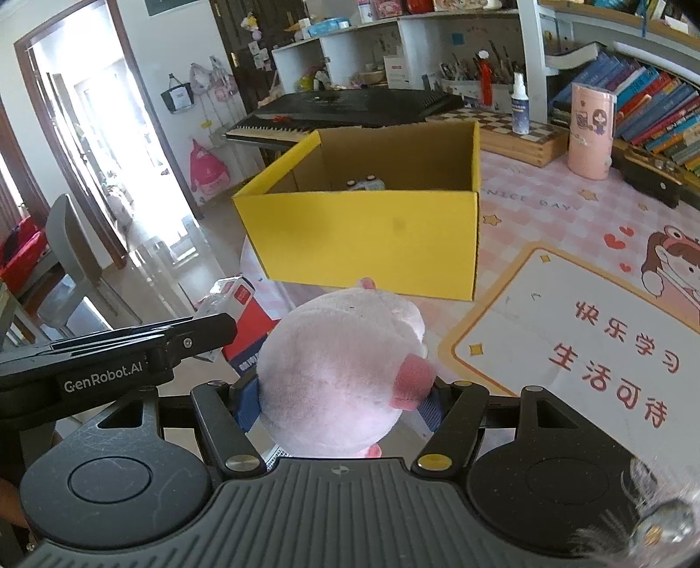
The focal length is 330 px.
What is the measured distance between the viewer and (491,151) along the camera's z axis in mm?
546

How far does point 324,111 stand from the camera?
2.953 feet

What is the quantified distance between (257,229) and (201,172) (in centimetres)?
236.1

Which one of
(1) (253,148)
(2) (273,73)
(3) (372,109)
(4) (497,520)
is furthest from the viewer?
(1) (253,148)

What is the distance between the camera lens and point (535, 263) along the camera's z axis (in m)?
0.32

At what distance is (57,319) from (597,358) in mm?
1913

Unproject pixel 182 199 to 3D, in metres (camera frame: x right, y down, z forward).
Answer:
(-1.325, -0.775, 2.470)

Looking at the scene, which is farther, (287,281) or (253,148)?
(253,148)

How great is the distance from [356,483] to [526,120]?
2.083 ft

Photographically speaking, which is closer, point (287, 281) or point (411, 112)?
point (287, 281)

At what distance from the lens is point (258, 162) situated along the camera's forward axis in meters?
2.60

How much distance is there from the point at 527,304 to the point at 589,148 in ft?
1.20

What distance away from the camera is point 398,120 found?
68.5 cm

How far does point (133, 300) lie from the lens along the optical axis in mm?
1859

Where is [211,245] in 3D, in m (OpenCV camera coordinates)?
(-0.869, -0.309, 2.105)

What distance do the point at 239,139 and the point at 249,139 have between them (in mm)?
105

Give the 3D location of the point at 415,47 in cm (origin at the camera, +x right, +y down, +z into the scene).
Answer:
(22.8, -72.0, 75.3)

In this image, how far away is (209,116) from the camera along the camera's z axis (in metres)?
2.16

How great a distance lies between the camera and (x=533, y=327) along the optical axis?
0.26 m

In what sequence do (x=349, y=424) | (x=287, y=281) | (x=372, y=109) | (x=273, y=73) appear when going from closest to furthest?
(x=349, y=424)
(x=287, y=281)
(x=372, y=109)
(x=273, y=73)

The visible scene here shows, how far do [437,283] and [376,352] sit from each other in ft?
0.71

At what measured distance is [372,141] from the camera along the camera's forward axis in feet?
1.42

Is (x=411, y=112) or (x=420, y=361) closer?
(x=420, y=361)
